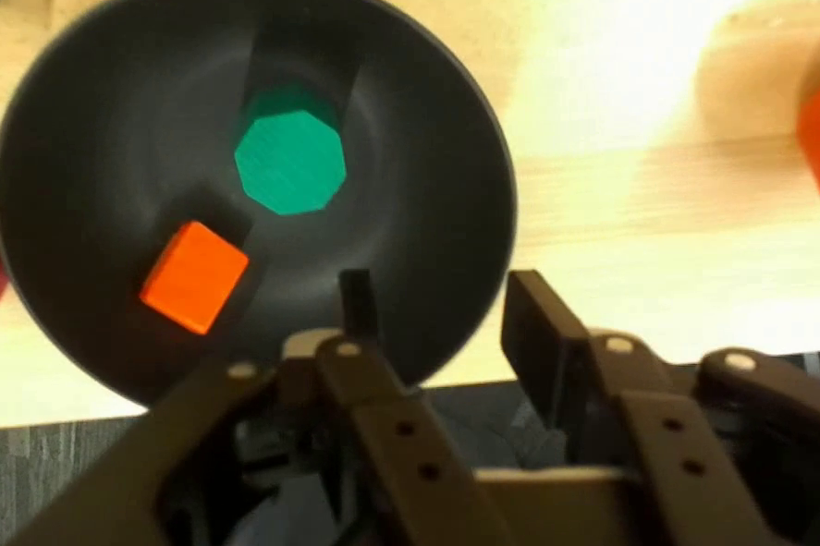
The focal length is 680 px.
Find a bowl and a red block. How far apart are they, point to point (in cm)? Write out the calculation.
Bowl: pixel (421, 208), depth: about 26.8 cm
Red block: pixel (194, 276), depth: about 27.3 cm
Gap in the image plane: about 9.4 cm
Depth gap = 27.3 - 26.8 = 0.5 cm
Distance = sqrt(gap in the image plane^2 + depth gap^2) = sqrt(9.4^2 + 0.5^2) = 9.4 cm
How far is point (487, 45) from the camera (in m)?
0.256
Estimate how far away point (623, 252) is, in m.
0.313
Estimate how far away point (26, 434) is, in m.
1.599
